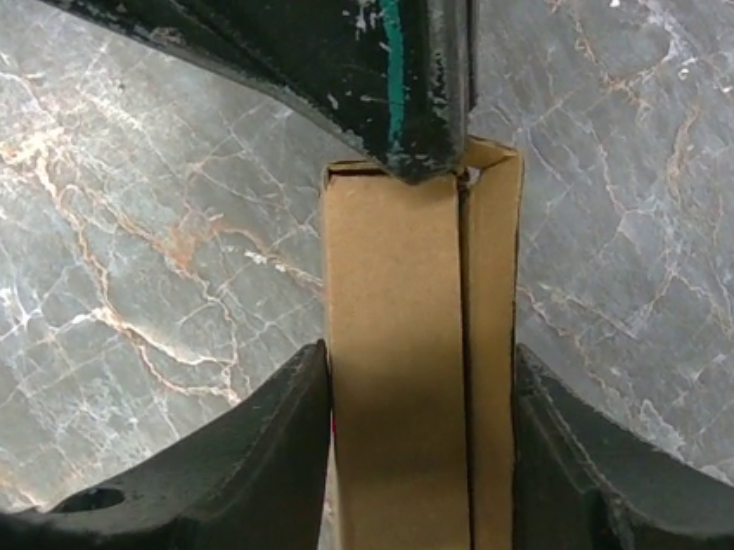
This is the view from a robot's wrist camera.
**Compute the depth of the paper box at (x=402, y=379) in camera coordinates. Report lengths in cm. A rough figure will do. Reply in plain English.**
From the lens, the paper box at (x=402, y=379) is about 14 cm away.

**I want to know how far the surface at (x=37, y=11) is from the camera. Report lengths in cm. A rough figure will do. Reply in plain English.**
The surface at (x=37, y=11) is at a depth of 21 cm.

**Find the depth of the surface at (x=627, y=189). Report lengths in cm. A rough figure will do. Reply in plain English.**
The distance from the camera to the surface at (x=627, y=189) is 23 cm.

**Distance between the paper box at (x=402, y=379) and the surface at (x=646, y=185) please
Report lengths in cm. A rough figure will do. Reply in plain English.**
The actual distance between the paper box at (x=402, y=379) and the surface at (x=646, y=185) is close to 13 cm.

